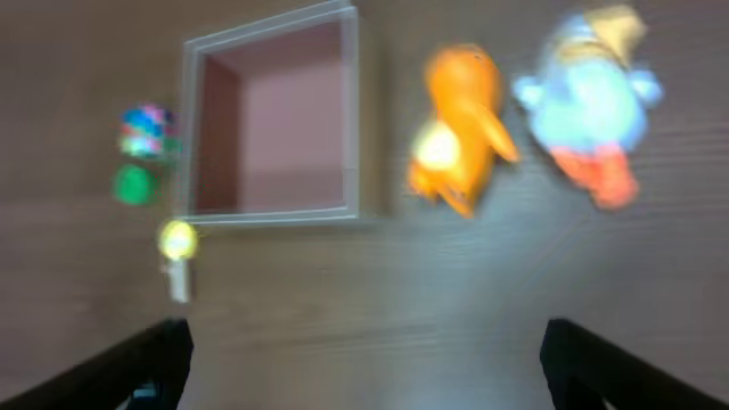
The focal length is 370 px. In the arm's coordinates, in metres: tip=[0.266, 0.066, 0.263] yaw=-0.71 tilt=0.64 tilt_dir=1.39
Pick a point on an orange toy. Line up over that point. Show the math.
Orange toy: pixel (464, 136)
Where the gripper would land: (463, 271)
Error right in the image ≈ 0.009 m
Error up in the image ≈ 0.114 m
Image right, in the arm's axes = (cos(yaw), sin(yaw)) = (cos(-0.71), sin(-0.71)) = (0.758, -0.652)
Image up, in the arm's axes = (-sin(yaw), cos(yaw)) = (0.652, 0.758)
Move = error right × image right + error up × image up = 0.009 × (0.758, -0.652) + 0.114 × (0.652, 0.758) = (0.081, 0.081) m
Goal = tip + move = (0.266, 0.066) + (0.081, 0.081) = (0.347, 0.147) m
Distance to move = √(0.081² + 0.081²) = 0.115 m
Lined up already (within 0.02 m)? 0.115 ≥ 0.02, so no
